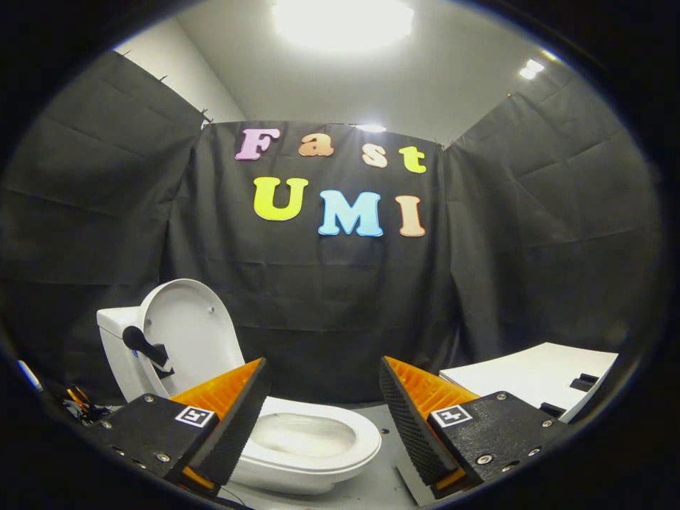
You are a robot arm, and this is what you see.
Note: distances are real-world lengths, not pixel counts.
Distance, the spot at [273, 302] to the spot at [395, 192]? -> around 1.05 meters
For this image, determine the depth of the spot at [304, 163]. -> around 1.40 meters
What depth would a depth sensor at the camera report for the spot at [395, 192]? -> around 1.41 meters
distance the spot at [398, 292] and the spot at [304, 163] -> around 1.09 meters
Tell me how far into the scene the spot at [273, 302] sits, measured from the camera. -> around 1.12 meters
